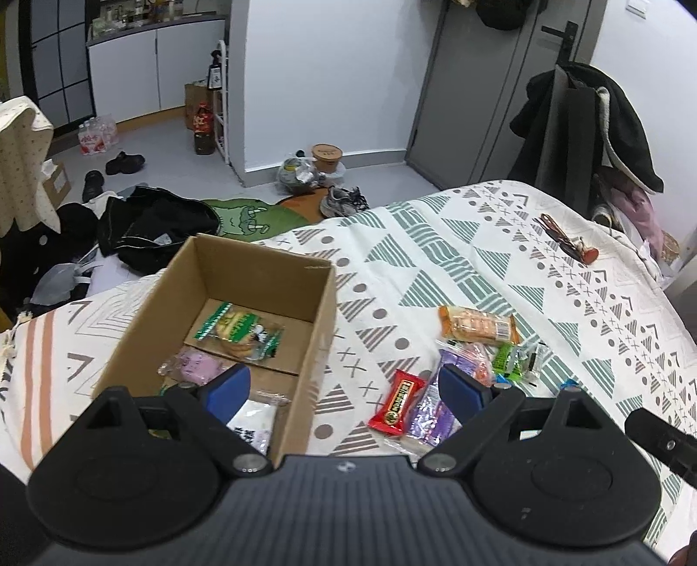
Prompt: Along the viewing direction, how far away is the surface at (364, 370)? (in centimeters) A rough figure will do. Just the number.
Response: 33

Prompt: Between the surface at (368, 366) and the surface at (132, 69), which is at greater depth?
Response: surface at (132, 69)

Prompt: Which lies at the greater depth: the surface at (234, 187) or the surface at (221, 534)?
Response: surface at (234, 187)

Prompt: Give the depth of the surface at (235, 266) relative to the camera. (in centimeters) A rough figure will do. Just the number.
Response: 32

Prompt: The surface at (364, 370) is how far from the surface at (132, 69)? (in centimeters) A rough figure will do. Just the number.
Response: 238

